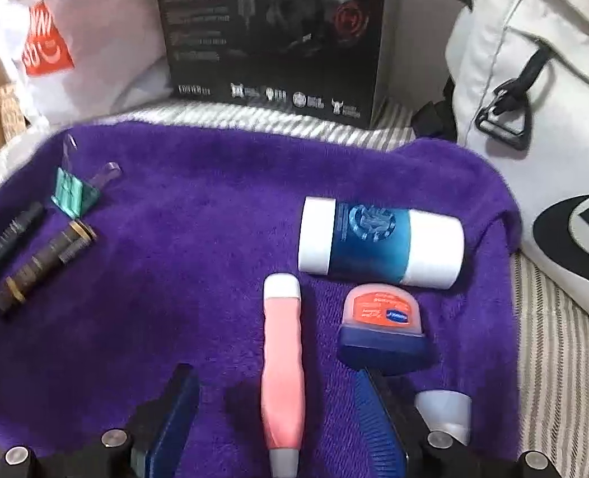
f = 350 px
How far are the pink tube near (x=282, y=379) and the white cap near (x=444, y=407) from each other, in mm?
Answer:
61 millimetres.
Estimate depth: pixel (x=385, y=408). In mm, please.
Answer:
83 millimetres.
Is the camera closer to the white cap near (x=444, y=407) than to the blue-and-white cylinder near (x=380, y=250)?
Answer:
Yep.
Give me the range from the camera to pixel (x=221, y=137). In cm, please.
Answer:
21.2 centimetres.
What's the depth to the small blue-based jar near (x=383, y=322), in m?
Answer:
0.130 metres.
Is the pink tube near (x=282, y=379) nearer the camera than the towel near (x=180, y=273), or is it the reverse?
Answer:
The pink tube.
